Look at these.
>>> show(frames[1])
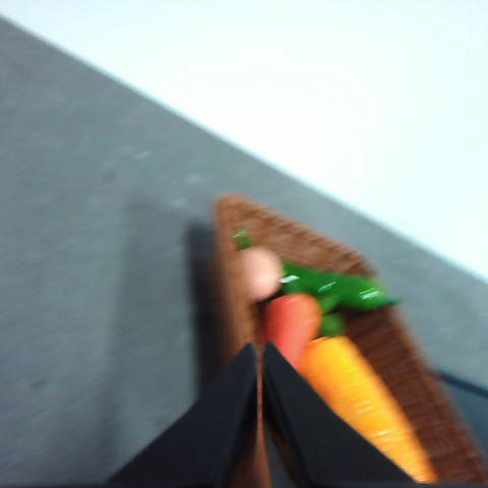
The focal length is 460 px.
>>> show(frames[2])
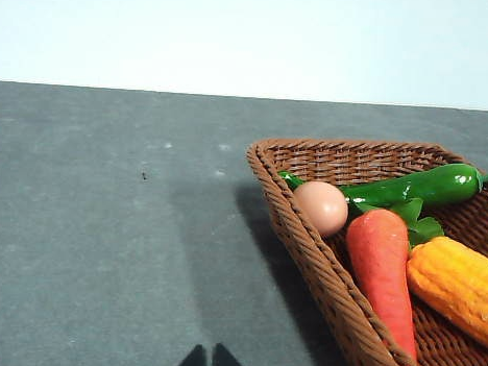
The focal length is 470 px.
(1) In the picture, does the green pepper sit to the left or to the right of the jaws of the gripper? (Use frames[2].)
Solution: right
